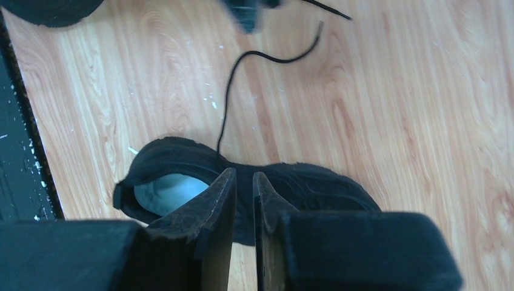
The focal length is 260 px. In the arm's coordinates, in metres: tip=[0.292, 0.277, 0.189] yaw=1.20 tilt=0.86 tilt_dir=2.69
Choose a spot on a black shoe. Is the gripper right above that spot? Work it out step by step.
Black shoe: pixel (52, 13)
Where the gripper would land: (239, 155)
Gap right in the image ≈ -0.199 m
Gap up in the image ≈ 0.158 m
Image right, in the arm's axes = (cos(yaw), sin(yaw)) = (cos(1.20), sin(1.20)) = (0.362, 0.932)
Image up, in the arm's axes = (-sin(yaw), cos(yaw)) = (-0.932, 0.362)
Move = gap right · image right + gap up · image up = -0.199 · (0.362, 0.932) + 0.158 · (-0.932, 0.362) = (-0.219, -0.128) m
Target = tip + move = (0.292, 0.277) + (-0.219, -0.128) = (0.073, 0.149) m
Length of the move = √((-0.219)² + (-0.128)²) = 0.254 m
Lined up (within 0.02 m)? 0.254 ≥ 0.02, so no
